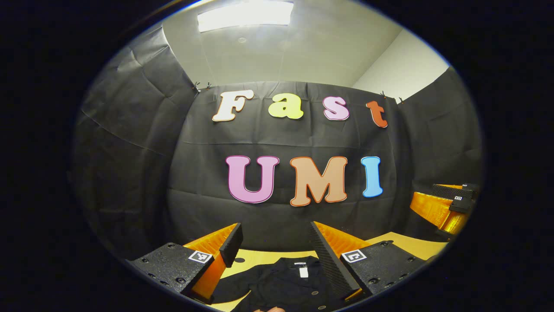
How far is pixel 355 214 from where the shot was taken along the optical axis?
2.104ft

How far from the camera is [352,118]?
767mm

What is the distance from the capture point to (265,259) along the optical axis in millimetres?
491

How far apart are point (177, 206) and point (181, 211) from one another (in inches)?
1.57

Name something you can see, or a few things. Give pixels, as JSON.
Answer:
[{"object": "bright ceiling light panel", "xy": [245, 14]}]

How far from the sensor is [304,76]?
1.838m

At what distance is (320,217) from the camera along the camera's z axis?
660 millimetres

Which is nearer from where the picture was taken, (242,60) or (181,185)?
(181,185)

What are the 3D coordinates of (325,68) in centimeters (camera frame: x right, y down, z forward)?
(76.2, -157.9, 161.0)

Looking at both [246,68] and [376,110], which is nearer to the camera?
[376,110]

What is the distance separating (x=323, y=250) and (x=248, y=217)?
669 mm

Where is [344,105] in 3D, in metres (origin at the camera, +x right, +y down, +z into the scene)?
(0.463, -0.407, 0.797)

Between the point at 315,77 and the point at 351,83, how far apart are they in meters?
0.667

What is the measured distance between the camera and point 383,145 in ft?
2.270

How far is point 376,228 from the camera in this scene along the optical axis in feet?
1.878

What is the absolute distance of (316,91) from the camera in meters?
0.854

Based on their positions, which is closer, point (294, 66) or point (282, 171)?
point (282, 171)

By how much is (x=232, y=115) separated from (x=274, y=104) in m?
0.295
